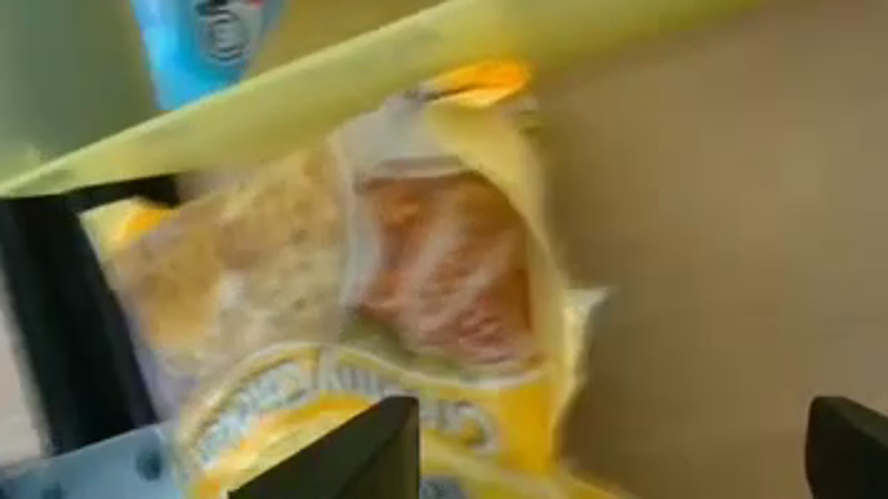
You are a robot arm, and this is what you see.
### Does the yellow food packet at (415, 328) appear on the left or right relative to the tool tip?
Left

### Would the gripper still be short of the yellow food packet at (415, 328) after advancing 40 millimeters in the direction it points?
No

